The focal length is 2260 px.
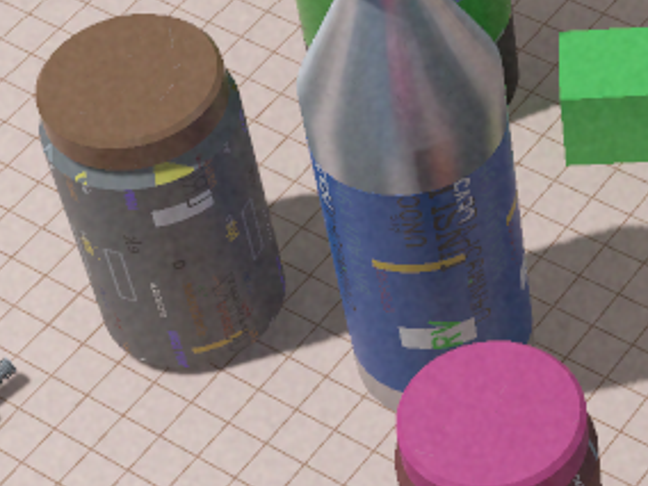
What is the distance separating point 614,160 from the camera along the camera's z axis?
0.925 metres

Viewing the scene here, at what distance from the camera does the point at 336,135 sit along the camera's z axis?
749 millimetres

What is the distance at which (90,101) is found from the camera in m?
0.808

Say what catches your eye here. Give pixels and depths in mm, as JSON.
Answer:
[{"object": "jar", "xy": [160, 188], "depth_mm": 806}, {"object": "block", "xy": [608, 96], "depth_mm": 898}]

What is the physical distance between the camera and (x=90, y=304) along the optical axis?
917mm

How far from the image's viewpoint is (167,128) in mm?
794

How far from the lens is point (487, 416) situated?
0.676m
